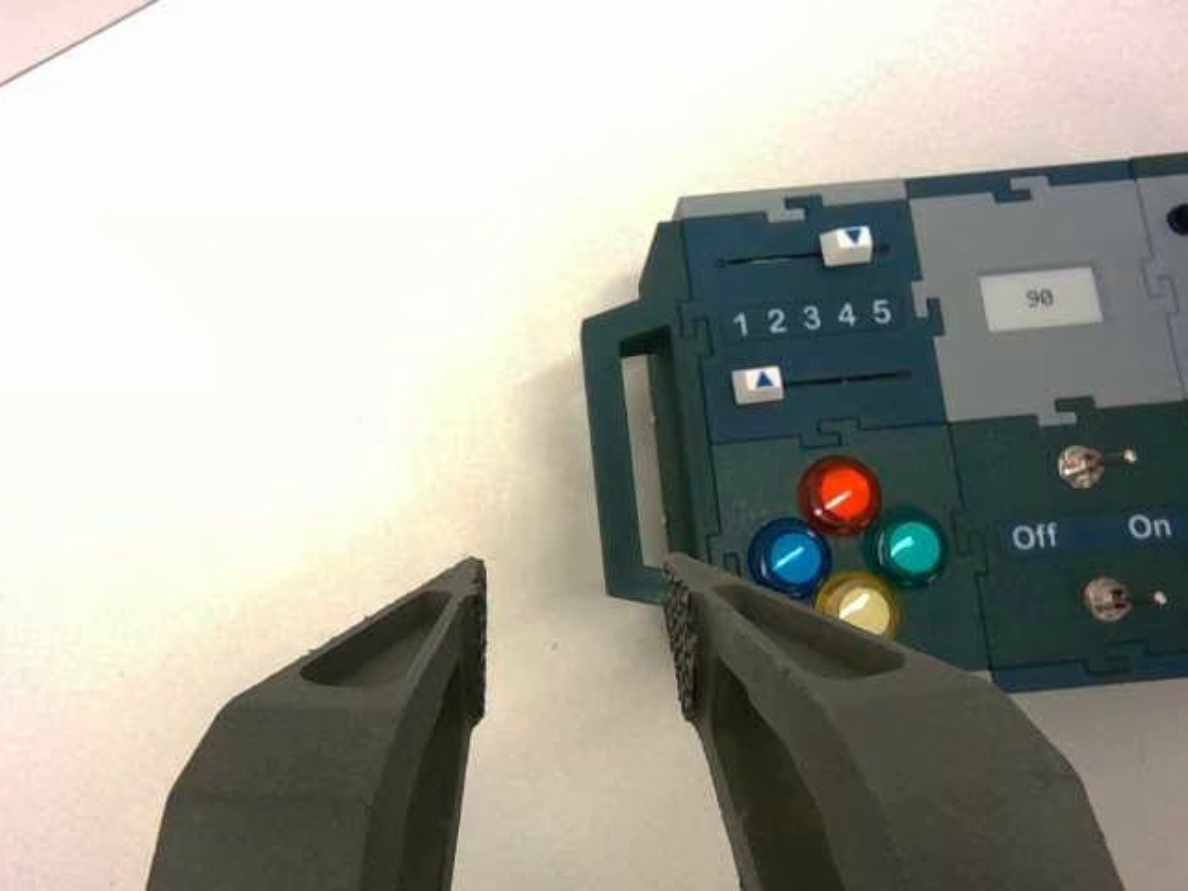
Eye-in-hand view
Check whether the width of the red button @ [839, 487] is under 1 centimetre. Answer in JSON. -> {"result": false}
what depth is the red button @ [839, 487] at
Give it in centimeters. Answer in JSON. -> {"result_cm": 31.7}
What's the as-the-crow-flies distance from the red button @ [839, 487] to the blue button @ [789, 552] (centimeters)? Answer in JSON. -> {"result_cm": 3.3}
